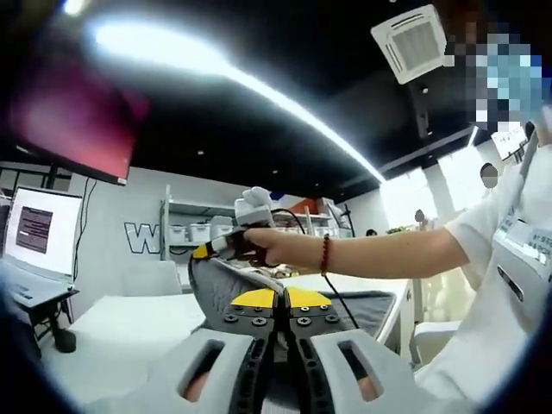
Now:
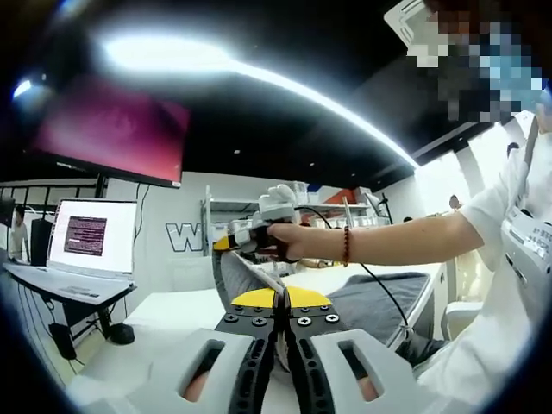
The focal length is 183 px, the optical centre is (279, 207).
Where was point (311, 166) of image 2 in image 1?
[274, 174]
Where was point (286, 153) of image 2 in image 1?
[251, 159]
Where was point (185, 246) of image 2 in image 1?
[142, 247]
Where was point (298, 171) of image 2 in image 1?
[261, 177]
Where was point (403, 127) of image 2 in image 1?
[372, 141]
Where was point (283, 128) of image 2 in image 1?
[250, 132]
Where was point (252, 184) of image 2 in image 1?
[210, 187]
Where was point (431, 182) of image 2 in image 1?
[397, 196]
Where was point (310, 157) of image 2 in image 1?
[275, 164]
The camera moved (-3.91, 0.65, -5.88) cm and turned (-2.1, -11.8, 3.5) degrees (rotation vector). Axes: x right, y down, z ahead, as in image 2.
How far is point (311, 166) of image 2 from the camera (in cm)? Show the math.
Same point in image 1: (274, 174)
Lens distortion: small
Without the rotation = (274, 174) rotated by (2.1, 11.8, -3.5) degrees = (310, 166)
Parallax in x = 310 − 311 = -1 px, too small to triangulate
Depth ≈ 378.4 cm
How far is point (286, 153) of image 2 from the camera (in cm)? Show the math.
Same point in image 1: (251, 159)
Lens distortion: small
Without the rotation = (251, 159) rotated by (2.1, 11.8, -3.5) degrees = (286, 153)
Parallax in x = 286 − 286 = 0 px, too small to triangulate
Depth ≈ 326.3 cm
